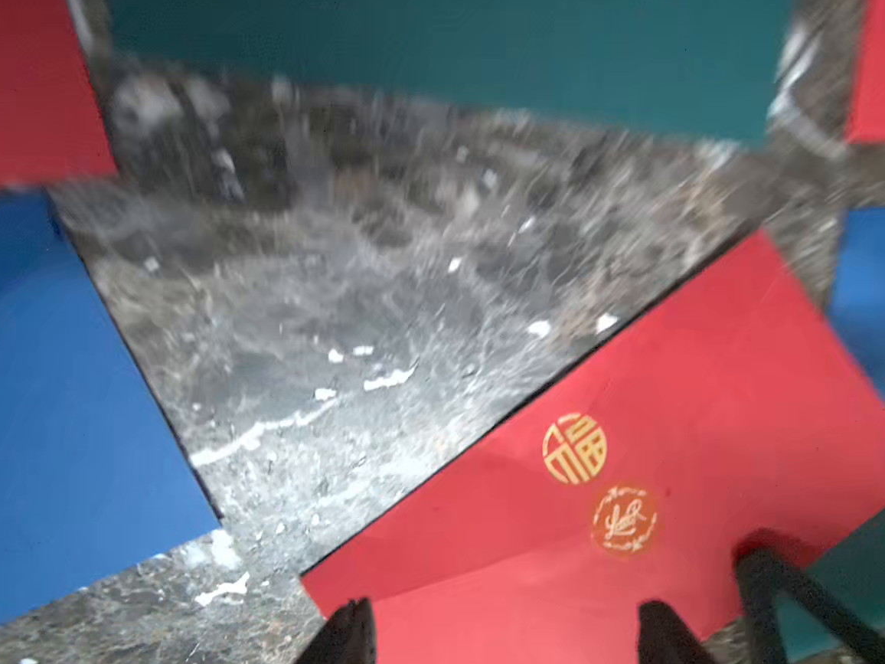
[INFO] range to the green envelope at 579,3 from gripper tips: 17 cm
